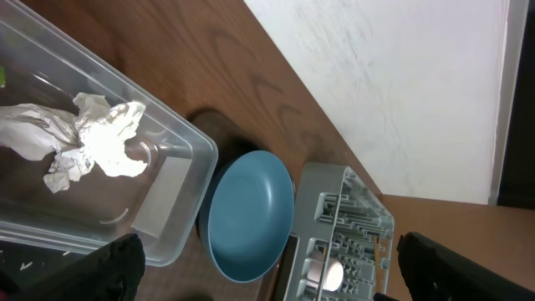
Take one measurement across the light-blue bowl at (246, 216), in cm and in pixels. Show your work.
Real size ≈ 19.8 cm
Edges: (226, 277), (268, 152)
Size in the image = √((268 - 226)² + (277 - 152)²) = 132 px
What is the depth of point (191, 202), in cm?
28.0
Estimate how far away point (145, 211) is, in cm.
31.4
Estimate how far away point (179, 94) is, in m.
0.370
